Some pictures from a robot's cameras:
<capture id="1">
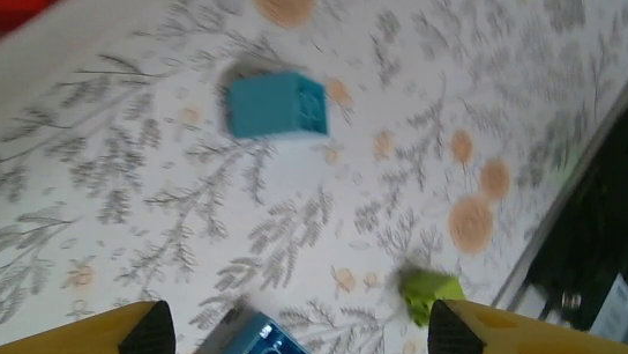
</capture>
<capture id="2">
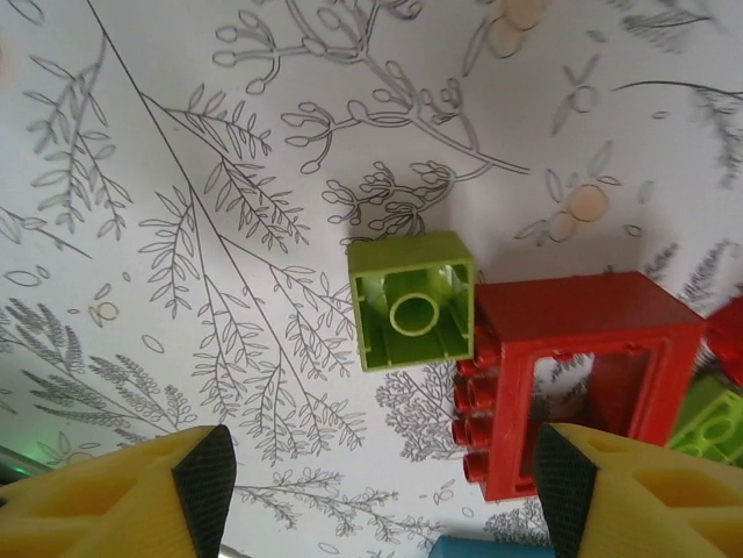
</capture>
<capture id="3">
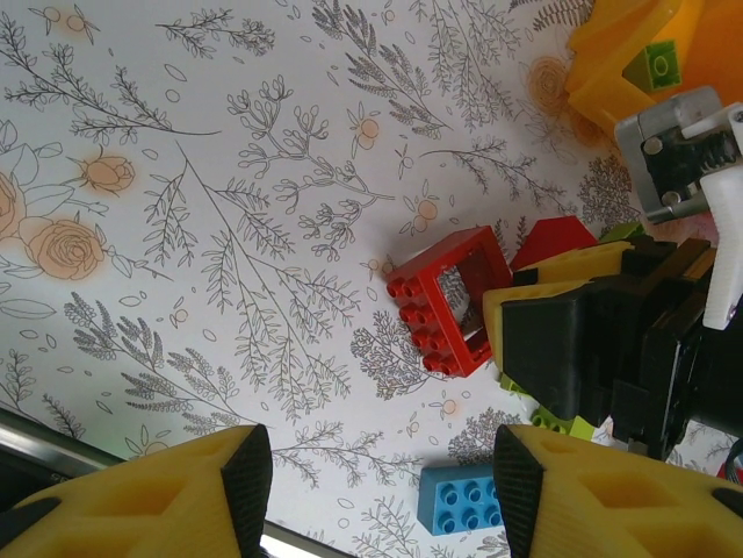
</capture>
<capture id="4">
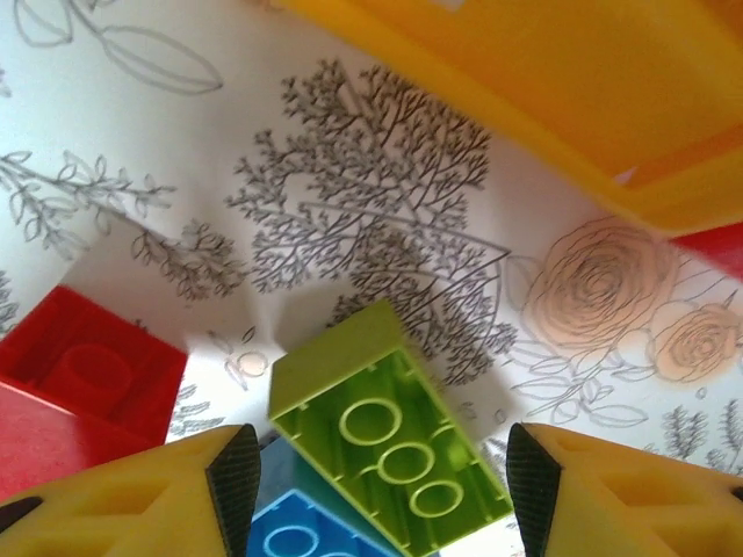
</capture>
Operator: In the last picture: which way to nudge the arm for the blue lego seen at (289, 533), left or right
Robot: The side of the gripper that the blue lego seen at (289, 533) is on is the left.
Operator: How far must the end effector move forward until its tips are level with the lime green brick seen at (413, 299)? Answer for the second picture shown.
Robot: Looking down the gripper's axis, the fingertips are behind the lime green brick seen at (413, 299) by 1.7 in.
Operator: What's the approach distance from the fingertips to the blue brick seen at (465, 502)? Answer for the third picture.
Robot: Looking down the gripper's axis, the fingertips are behind the blue brick seen at (465, 502) by 4.4 in.
